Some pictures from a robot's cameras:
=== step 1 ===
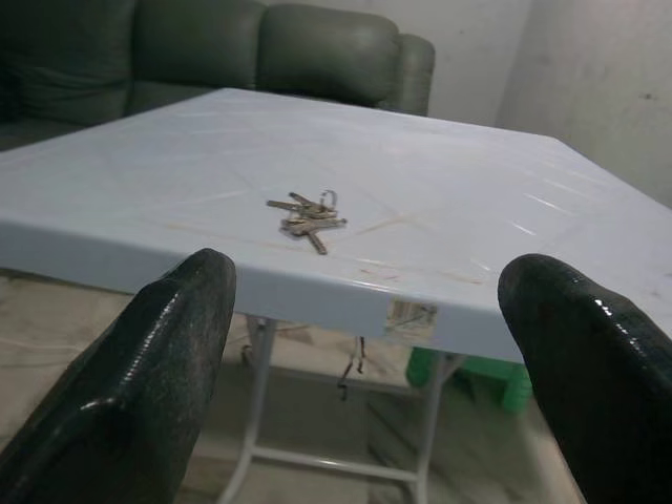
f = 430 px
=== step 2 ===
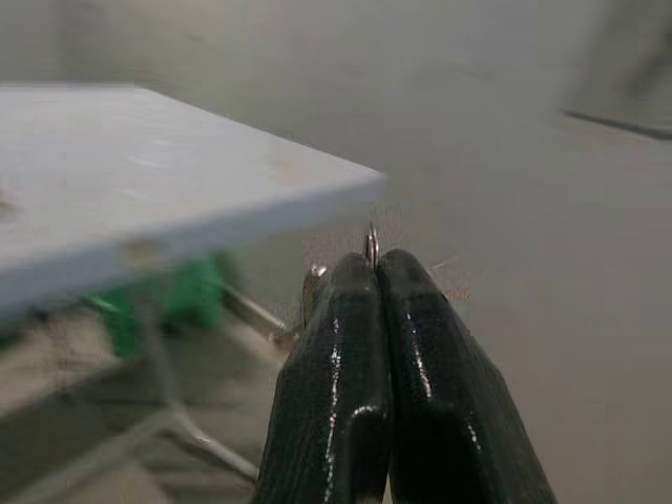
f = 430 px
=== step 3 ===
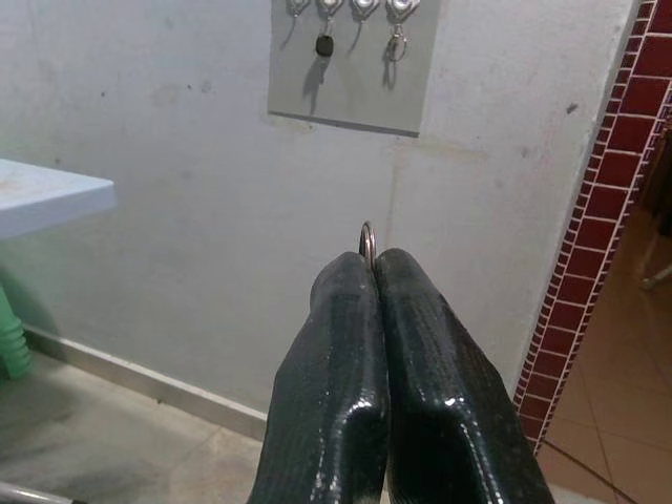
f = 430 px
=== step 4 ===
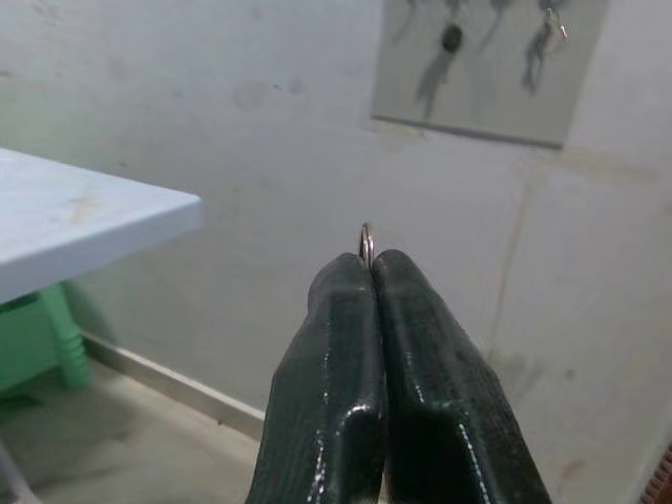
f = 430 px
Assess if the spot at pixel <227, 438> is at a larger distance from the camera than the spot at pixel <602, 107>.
Yes
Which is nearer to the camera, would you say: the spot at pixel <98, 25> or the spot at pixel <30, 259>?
The spot at pixel <30, 259>
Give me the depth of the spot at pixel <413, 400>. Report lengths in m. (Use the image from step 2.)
Approximately 0.060 meters
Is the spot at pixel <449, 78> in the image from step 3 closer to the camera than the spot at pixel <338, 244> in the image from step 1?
No
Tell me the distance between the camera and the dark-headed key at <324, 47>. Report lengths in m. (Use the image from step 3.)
Approximately 0.691 meters
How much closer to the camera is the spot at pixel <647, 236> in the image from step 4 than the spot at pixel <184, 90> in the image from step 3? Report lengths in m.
0.261 meters
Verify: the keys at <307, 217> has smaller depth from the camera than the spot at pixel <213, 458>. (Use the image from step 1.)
Yes
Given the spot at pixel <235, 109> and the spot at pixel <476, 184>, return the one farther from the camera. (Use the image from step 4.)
The spot at pixel <235, 109>
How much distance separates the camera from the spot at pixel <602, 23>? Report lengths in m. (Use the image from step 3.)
Approximately 0.576 meters
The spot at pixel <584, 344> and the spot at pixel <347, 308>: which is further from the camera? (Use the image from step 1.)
The spot at pixel <347, 308>
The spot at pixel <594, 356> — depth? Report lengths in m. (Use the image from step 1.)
Approximately 0.069 meters
